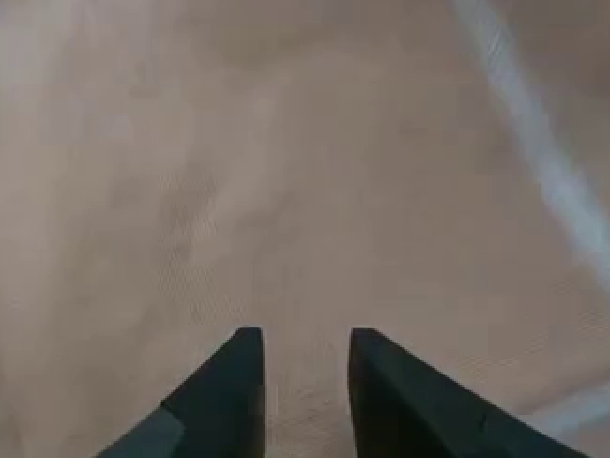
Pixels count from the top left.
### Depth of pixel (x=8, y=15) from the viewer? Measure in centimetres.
About 16.0 centimetres.

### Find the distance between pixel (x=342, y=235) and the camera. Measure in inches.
About 5.5 inches.

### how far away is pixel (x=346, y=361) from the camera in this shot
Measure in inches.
About 5.1 inches.

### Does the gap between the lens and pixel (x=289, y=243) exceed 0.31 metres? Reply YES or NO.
NO.

